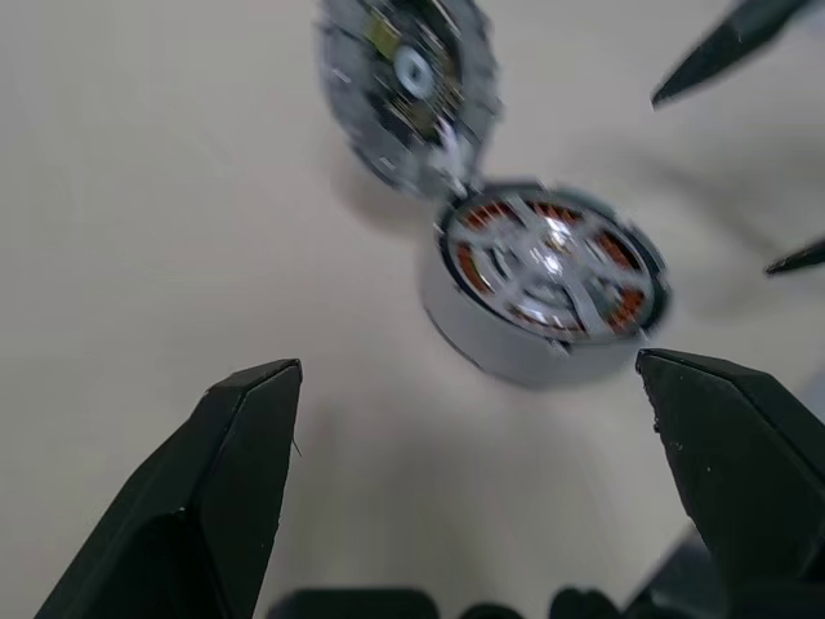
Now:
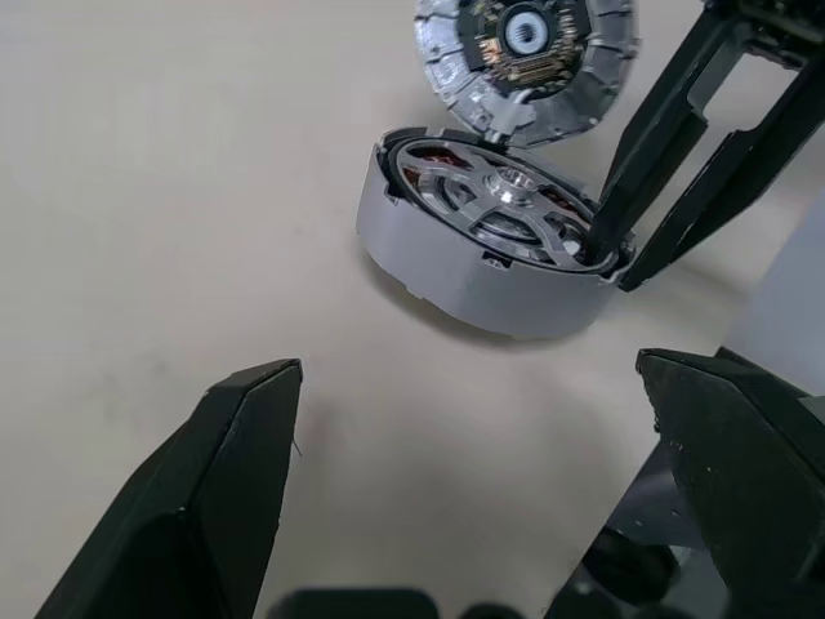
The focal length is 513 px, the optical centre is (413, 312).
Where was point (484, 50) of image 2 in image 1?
moved
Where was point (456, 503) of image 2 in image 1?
[470, 528]
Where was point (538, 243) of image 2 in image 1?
moved
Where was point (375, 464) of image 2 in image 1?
[401, 478]
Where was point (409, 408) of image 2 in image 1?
[439, 429]
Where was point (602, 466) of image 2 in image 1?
[610, 517]
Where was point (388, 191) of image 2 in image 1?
moved
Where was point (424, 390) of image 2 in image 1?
[456, 415]
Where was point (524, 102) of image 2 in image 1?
moved
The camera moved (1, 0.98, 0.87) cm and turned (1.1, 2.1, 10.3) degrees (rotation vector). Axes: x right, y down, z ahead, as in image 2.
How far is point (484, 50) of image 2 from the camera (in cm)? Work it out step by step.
In image 1: it moved, so can't triangulate
Estimated depth ~ 17.5 cm
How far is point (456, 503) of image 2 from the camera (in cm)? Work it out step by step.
In image 1: (470, 528)
Lens distortion: small
Corrected for the turn = (470, 528) rotated by (-1.1, -2.1, -10.3) degrees = (490, 526)
Shift in x = 490 - 456 = 34 px
Pixels from centre = 490 - 413 = 77 px
Depth = (focal length * move right - pixels from centre * move ahead) / shift = (513 * 1 - 77 * 0.87) / 34 = (513 - 66.99) / 34 = 446.01 / 34 = 13.1 cm
